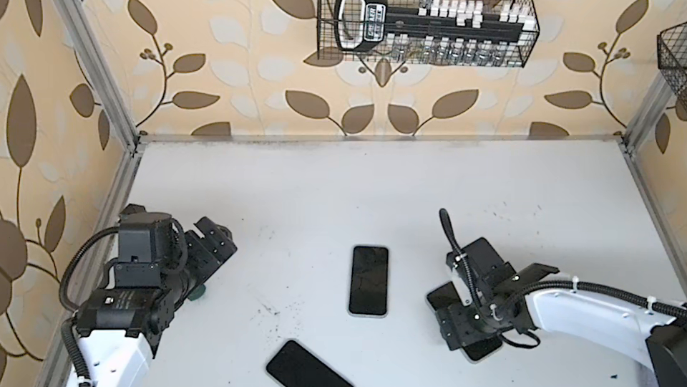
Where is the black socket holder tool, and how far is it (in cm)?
(444, 31), 84.6 cm
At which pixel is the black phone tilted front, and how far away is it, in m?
(315, 383), 0.869 m
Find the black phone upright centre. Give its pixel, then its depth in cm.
(368, 278), 98.7 cm
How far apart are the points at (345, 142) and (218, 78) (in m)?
0.32
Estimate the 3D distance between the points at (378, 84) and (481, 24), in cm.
35.0
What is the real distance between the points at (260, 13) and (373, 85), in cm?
28.3
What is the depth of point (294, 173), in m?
1.21
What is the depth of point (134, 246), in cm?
58.8
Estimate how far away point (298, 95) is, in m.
1.17
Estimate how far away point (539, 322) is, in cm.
64.4
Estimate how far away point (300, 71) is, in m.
1.11
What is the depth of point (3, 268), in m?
0.83
